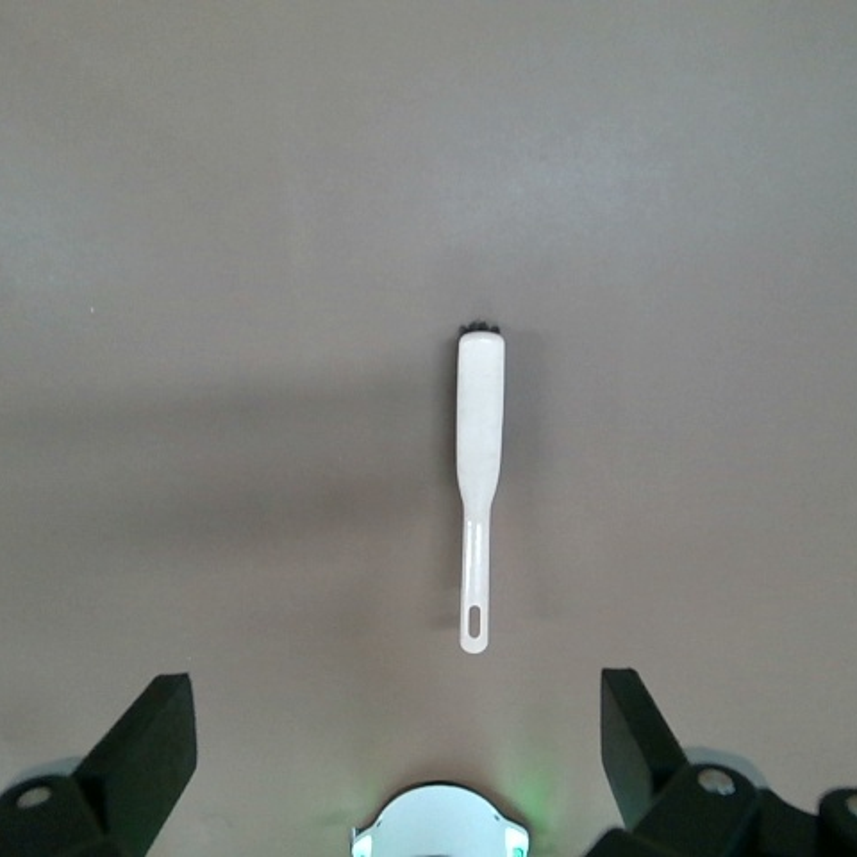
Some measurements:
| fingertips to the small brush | 44.0cm |
